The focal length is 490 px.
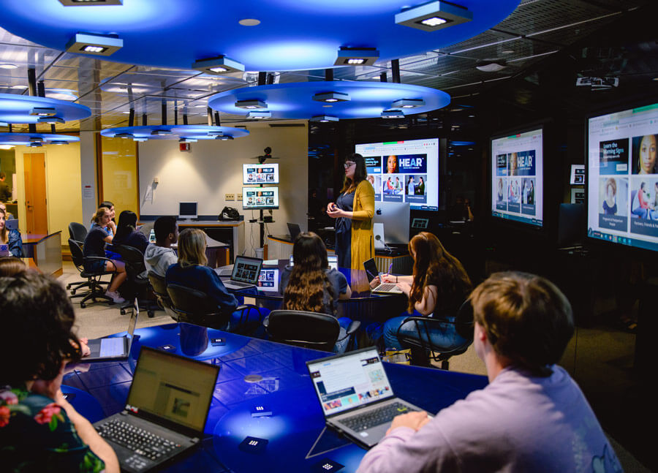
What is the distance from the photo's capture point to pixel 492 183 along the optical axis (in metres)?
5.75

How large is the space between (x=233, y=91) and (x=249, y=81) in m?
2.75

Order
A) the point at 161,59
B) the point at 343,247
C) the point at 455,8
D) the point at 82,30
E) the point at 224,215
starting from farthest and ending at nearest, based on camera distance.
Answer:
1. the point at 224,215
2. the point at 343,247
3. the point at 161,59
4. the point at 82,30
5. the point at 455,8

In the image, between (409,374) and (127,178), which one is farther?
(127,178)

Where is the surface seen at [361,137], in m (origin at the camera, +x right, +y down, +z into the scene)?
(0.51, -1.56, 7.73)

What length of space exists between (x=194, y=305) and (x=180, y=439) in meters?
1.87

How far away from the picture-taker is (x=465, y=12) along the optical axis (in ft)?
6.37

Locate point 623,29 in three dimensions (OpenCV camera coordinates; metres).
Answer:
(1.98, -1.39, 3.29)

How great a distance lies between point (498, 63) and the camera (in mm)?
5148

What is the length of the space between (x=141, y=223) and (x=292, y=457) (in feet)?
33.2

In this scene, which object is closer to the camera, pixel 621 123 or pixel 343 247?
pixel 621 123

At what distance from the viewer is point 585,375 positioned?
3.60 m

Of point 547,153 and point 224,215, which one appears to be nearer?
point 547,153

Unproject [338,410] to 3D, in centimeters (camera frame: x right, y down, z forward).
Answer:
(3, 59, 165)

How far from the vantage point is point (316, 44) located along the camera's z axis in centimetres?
248

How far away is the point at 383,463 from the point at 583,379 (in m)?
3.09

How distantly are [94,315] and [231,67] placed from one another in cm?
478

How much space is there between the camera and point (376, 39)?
7.99ft

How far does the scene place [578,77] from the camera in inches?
155

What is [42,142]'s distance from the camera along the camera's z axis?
835cm

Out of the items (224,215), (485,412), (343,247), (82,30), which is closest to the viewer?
(485,412)

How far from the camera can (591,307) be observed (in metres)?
3.56

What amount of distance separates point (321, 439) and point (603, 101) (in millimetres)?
3209
